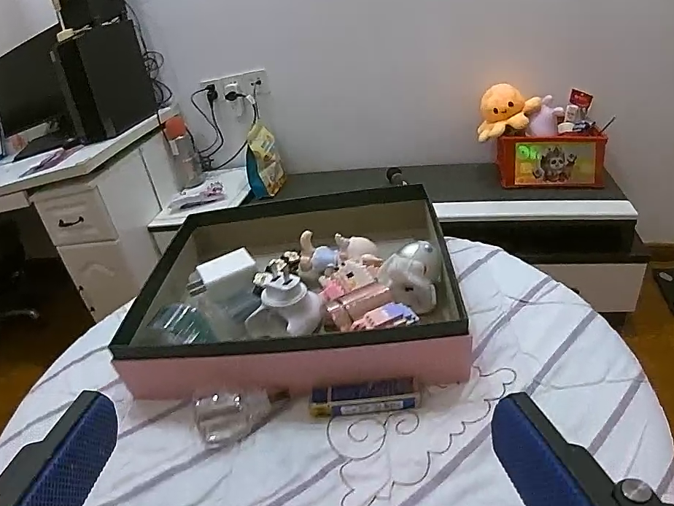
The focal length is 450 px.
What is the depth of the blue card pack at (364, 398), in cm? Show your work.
Physical size ≈ 7.7 cm
Edge pixels: (309, 405), (418, 392)
Size in pixels = √((418 - 309)² + (405 - 392)²) = 110 px
Distance = focal length · physical size / size in pixels = 450 · 7.7 / 110 = 31.5 cm
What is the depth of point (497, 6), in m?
1.08
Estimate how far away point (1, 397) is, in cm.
144.3
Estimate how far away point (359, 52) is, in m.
1.28
